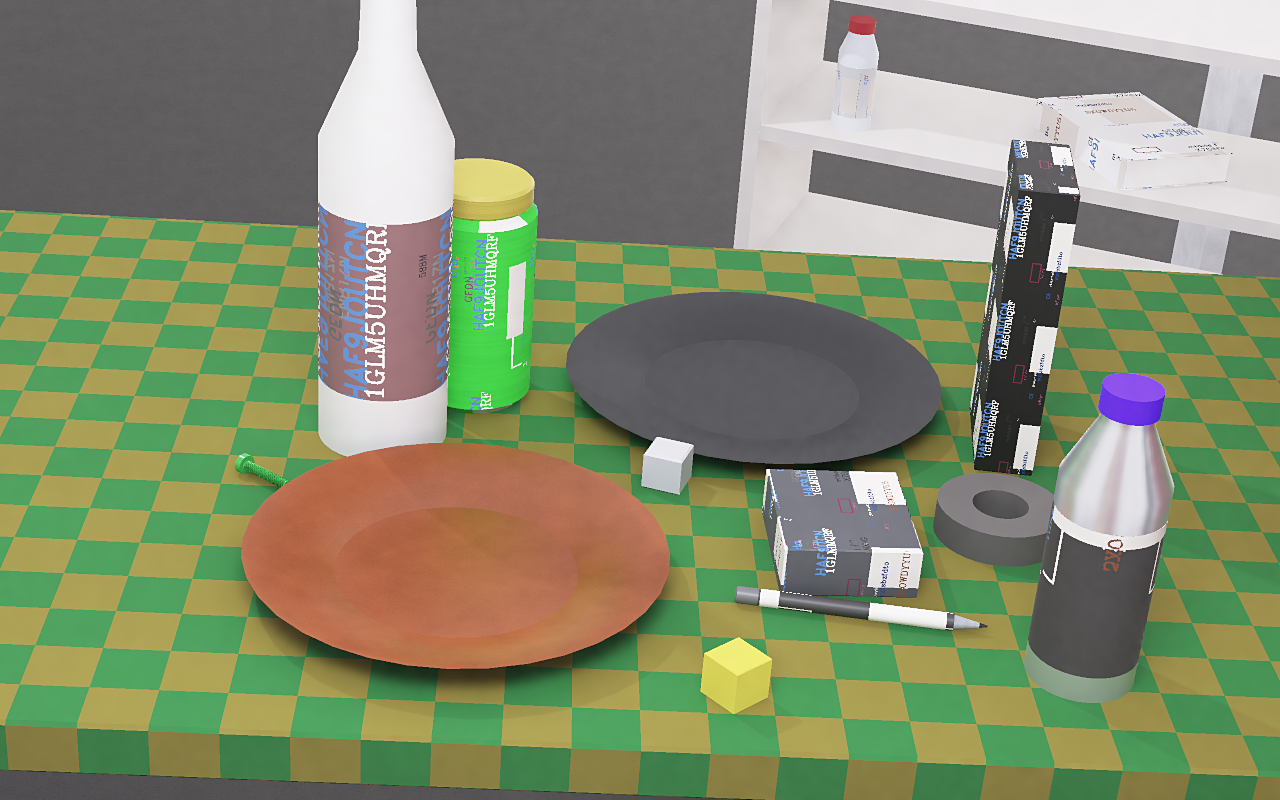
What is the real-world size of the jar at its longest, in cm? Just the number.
15.2
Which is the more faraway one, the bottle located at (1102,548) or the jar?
jar
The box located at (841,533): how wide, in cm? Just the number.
8.2
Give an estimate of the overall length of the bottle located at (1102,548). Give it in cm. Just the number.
17.1
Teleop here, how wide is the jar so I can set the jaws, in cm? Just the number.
5.1
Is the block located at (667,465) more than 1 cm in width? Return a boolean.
True
